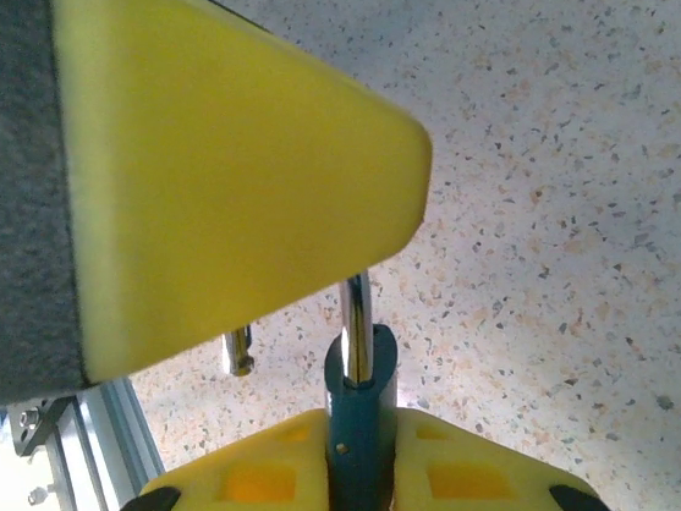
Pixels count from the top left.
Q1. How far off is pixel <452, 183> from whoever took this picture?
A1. about 0.170 metres

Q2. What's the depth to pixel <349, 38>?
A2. about 0.217 metres

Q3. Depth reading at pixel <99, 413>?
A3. about 0.294 metres

